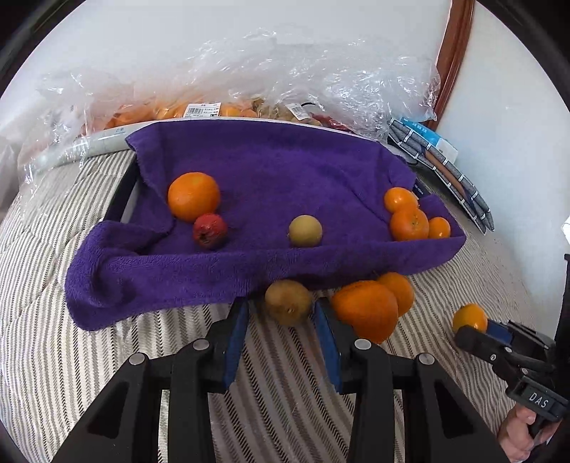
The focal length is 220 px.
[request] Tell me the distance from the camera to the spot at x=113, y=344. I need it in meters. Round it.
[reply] 0.09 m
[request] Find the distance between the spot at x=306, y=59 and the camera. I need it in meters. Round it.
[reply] 0.29 m
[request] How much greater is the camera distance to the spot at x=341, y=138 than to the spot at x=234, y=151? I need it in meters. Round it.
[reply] 0.04 m
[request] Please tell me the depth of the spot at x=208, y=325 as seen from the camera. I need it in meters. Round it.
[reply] 0.12 m
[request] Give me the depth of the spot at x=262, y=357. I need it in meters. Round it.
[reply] 0.11 m
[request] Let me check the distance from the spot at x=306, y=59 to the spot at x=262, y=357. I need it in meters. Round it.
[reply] 0.44 m
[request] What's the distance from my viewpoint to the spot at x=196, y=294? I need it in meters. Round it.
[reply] 0.11 m
